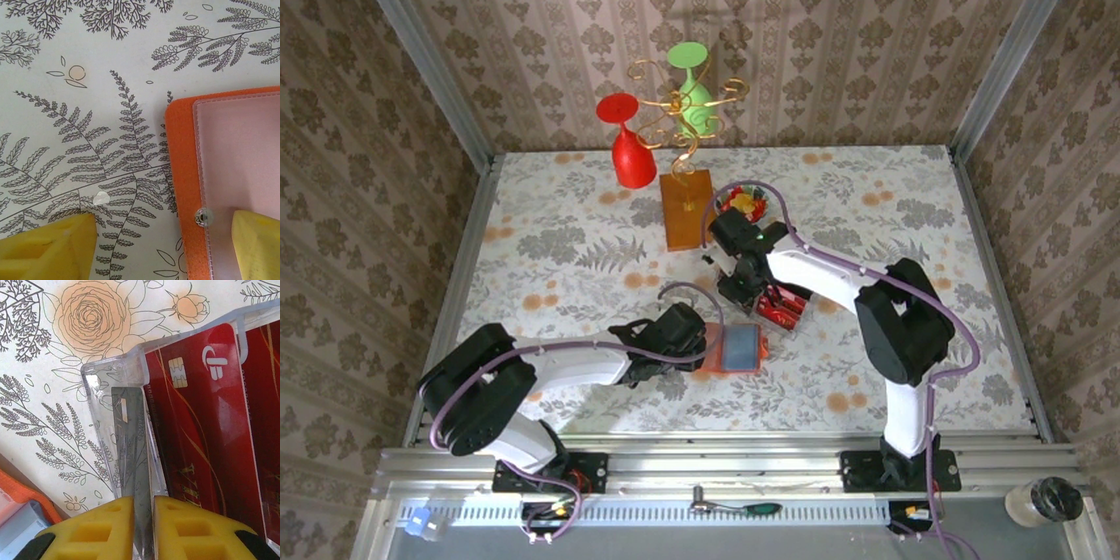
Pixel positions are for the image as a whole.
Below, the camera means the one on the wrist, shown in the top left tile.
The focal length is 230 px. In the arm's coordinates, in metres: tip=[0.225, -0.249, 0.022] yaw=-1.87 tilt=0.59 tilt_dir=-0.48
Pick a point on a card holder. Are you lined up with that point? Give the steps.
Card holder: at (181, 151)
Going straight down, the gripper lands at: (162, 219)
Gap right in the picture ≈ 0.008 m
Gap up in the picture ≈ 0.030 m
Picture right, in the arm's axes = (cos(yaw), sin(yaw)) = (cos(-1.87), sin(-1.87)) = (-0.295, -0.956)
Picture up, in the arm's axes = (-sin(yaw), cos(yaw)) = (0.956, -0.295)
Move = gap right * picture right + gap up * picture up = 0.008 * (-0.295, -0.956) + 0.030 * (0.956, -0.295) = (0.026, -0.016) m
Goal = tip + move = (0.225, -0.249) + (0.026, -0.016) = (0.251, -0.265) m
Length of the move = sqrt(0.026^2 + (-0.016)^2) = 0.031 m
Lined up (within 0.02 m)? 0.031 >= 0.02, so no
